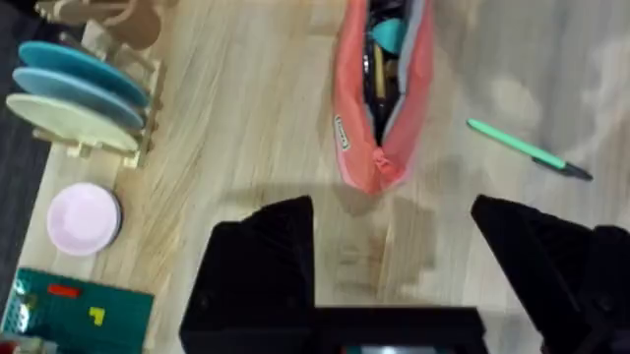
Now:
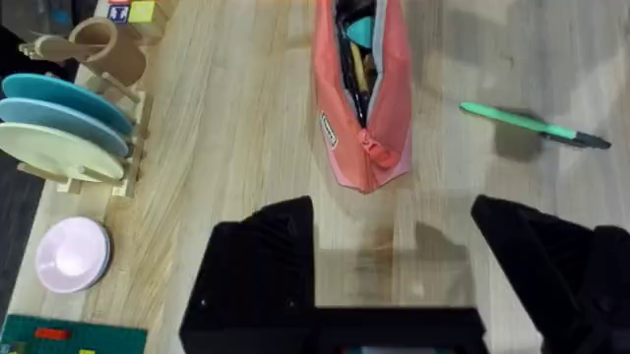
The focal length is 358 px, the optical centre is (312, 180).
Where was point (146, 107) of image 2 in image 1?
[160, 77]
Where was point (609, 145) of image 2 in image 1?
[591, 178]
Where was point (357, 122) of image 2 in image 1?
[374, 140]
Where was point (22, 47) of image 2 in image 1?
[38, 7]
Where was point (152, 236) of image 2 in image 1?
[161, 209]
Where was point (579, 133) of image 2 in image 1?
[567, 163]
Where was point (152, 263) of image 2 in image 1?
[160, 234]
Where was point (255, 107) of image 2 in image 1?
[270, 93]
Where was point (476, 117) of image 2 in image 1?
[479, 134]
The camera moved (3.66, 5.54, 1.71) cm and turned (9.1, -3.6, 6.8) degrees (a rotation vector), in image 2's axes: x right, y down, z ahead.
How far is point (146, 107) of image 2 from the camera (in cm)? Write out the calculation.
In image 1: (160, 77)
Lens distortion: small
With the camera's turn undone = (160, 77) rotated by (-9.1, 3.6, -6.8) degrees = (182, 154)
Shift in y = 154 - 107 = 47 px
Pixels from centre = 154 - 180 = -26 px
Depth = (focal length · move down - pixels from centre · move ahead) / shift = (358 · 5.54 - (-26) · 1.71) / 47 = (1983.32 - (-44.46)) / 47 = 2027.78 / 47 = 43.1 cm
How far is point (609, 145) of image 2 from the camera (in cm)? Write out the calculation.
In image 1: (591, 178)
Lens distortion: small
With the camera's turn undone = (591, 178) rotated by (-9.1, 3.6, -6.8) degrees = (632, 200)
Shift in y = 200 - 145 = 55 px
Pixels from centre = 200 - 180 = 20 px
Depth = (focal length · move down - pixels from centre · move ahead) / shift = (358 · 5.54 - 20 · 1.71) / 55 = (1983.32 - 34.2) / 55 = 1949.12 / 55 = 35.4 cm
